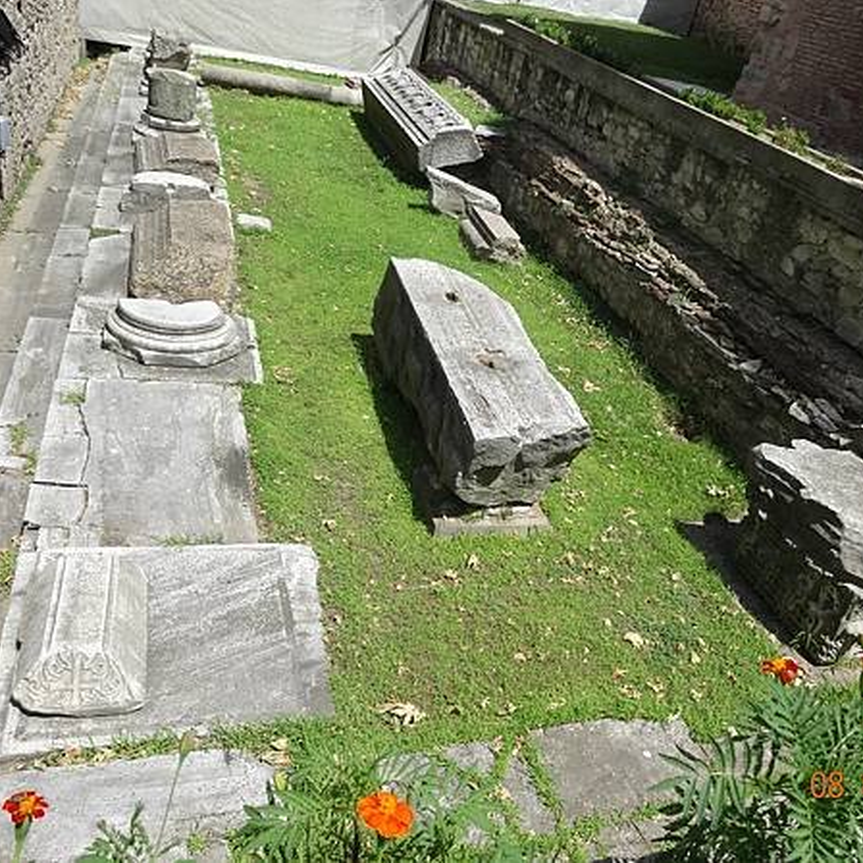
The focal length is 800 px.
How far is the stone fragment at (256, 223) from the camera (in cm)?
849.6
